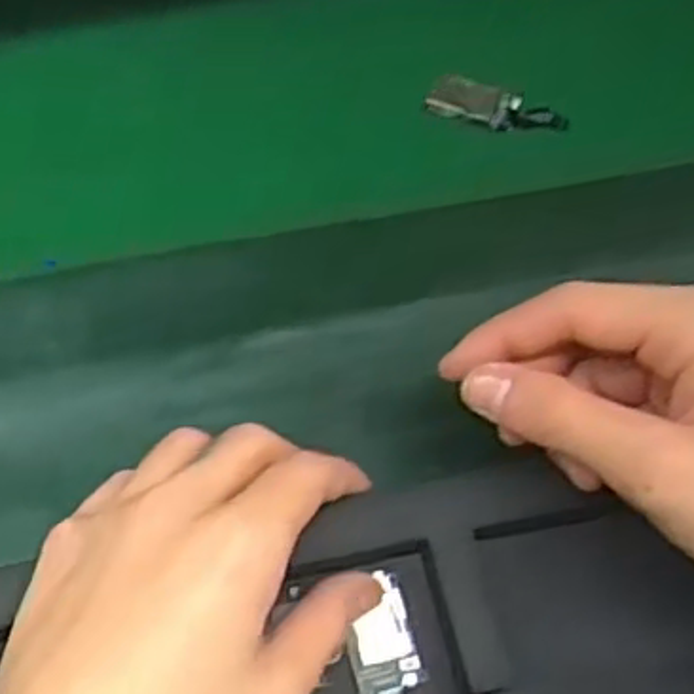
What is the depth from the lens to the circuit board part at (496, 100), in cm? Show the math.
Opposite edges: (429, 90), (568, 128)
Actual size across the line of sight ~ 6.2 cm
Size in the image = sqrt((568 - 429)**2 + (128 - 90)**2) = 144 px
Focal length ~ 1050 px
Distance from the camera = focal length * actual size / size in the image = 1050 * 6.2 / 144 = 45.2 cm
